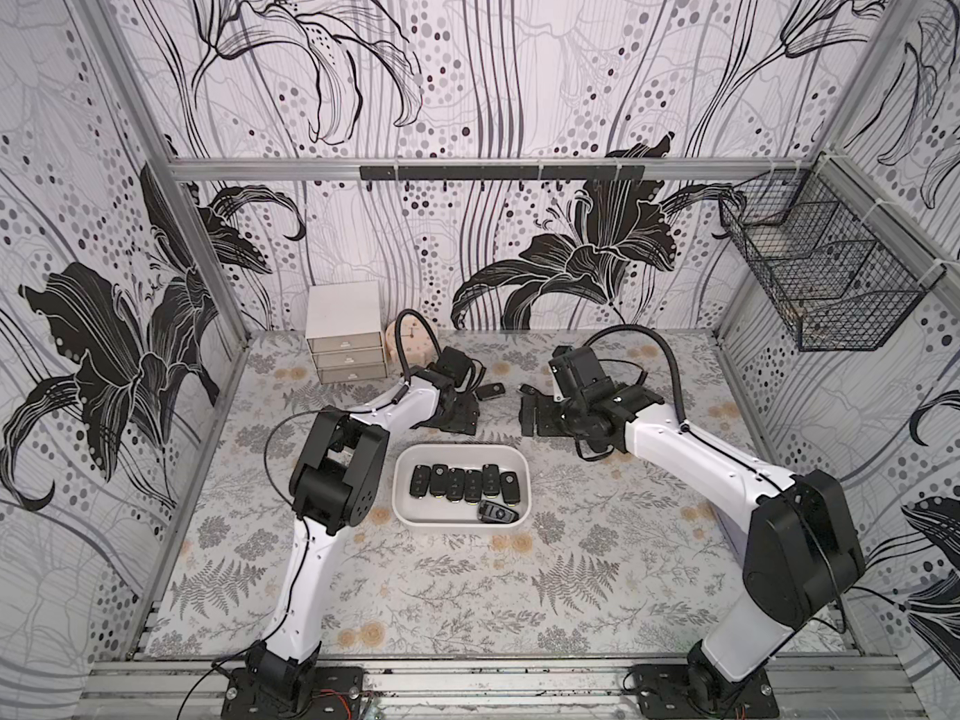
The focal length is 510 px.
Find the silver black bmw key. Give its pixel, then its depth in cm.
(488, 510), 92.6 cm
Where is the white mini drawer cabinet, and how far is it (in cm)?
(343, 320), 105.3 cm
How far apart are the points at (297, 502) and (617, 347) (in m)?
0.852
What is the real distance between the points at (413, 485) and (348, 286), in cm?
48.5
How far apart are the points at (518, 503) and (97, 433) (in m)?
0.707
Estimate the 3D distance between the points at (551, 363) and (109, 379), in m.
0.687
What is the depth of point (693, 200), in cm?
101.4
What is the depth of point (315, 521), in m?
0.616
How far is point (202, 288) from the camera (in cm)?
110.6
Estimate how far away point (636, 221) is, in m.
1.055
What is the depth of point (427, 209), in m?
1.027
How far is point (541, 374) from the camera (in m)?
1.158
